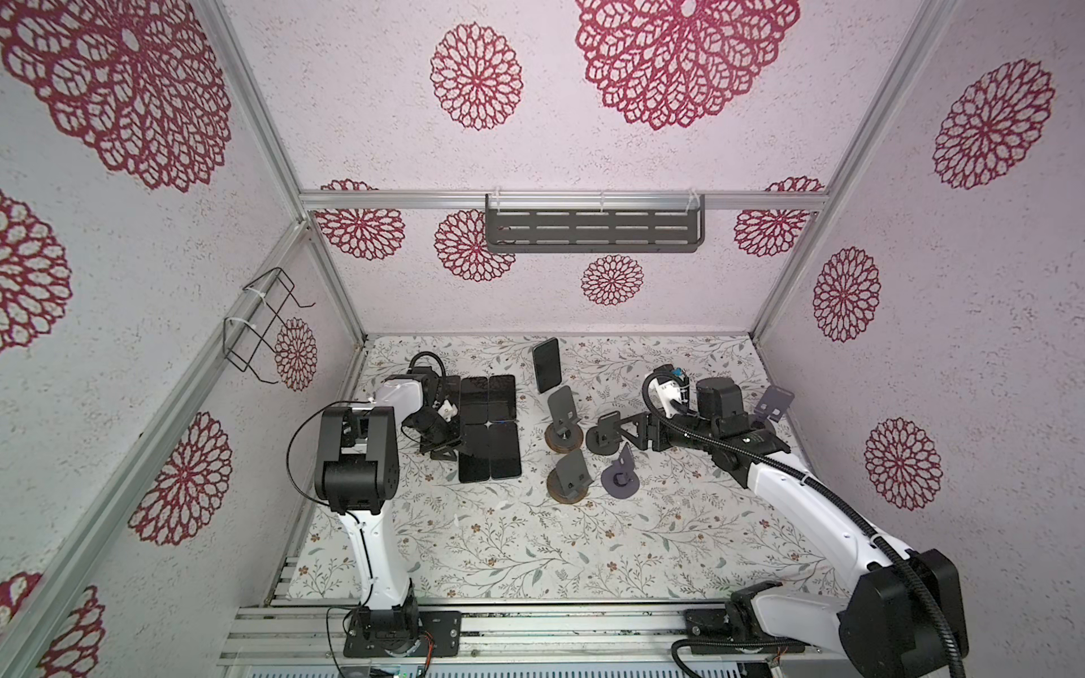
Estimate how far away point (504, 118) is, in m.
0.83
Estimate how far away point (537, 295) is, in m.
1.19
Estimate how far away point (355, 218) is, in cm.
99.8
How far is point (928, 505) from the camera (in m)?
0.75
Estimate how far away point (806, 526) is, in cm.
50.7
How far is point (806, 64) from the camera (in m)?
0.77
